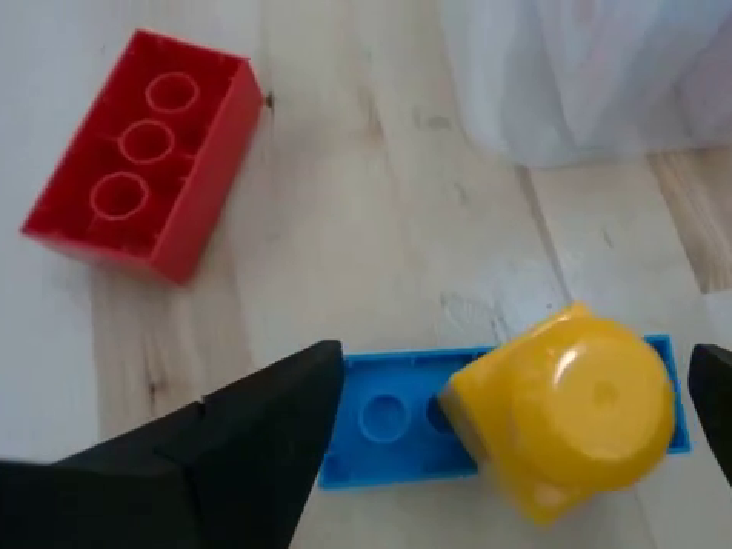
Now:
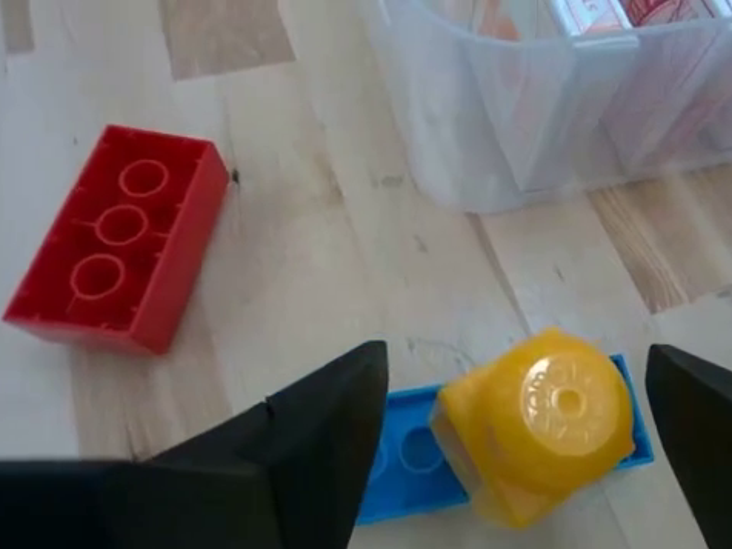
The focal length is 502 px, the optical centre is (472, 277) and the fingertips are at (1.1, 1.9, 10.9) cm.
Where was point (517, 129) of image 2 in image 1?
[582, 77]
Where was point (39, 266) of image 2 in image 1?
[59, 180]
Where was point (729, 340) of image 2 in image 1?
out of view
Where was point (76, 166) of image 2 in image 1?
[101, 74]
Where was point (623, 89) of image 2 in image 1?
[712, 42]
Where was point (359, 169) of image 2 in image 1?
[403, 106]
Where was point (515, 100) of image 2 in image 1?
[584, 42]
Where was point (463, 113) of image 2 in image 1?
[521, 50]
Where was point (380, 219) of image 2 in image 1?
[421, 162]
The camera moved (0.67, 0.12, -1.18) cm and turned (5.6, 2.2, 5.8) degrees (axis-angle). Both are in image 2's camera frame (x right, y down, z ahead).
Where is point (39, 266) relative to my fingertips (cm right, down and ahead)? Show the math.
Same point in image 1: (59, 180)
Lens distortion: small
With the camera's turn undone = (59, 180) rotated by (-5.6, -2.2, -5.8) degrees = (25, 272)
Parallax in x = 25 - 39 = -14 px
Pixels from centre = 25 - 472 = -447 px
Depth = (focal length · move right - pixels from centre · move ahead) / parallax = (502 · 0.67 - (-447) · (-1.18)) / (-14) = (336.34 - 527.46) / (-14) = -191.12 / (-14) = 13.7 cm
Right of the camera ≈ -12.0 cm
Down from the camera ≈ -0.3 cm
From the fingertips = (right, down, depth) - fingertips = (-12.0, -0.3, 13.7) - (1.1, 1.9, 10.9) = (-13.1, -2.2, 2.8) cm
Is that point where the fingertips would close? no
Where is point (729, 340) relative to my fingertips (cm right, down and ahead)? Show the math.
Same point in image 1: out of view, so can't triangulate
Depth ≈ 17.7 cm
Right of the camera = (x - centre x) · depth / focal length = (729 - 472) · 17.7 / 502 = 9.1 cm
Down from the camera = (y - centre y) · depth / focal length = (340 - 277) · 17.7 / 502 = 2.2 cm
From the fingertips = (right, down, depth) - fingertips = (9.1, 2.2, 17.7) - (1.1, 1.9, 10.9) = (8.0, 0.3, 6.8) cm
Is that point where the fingertips would close? no
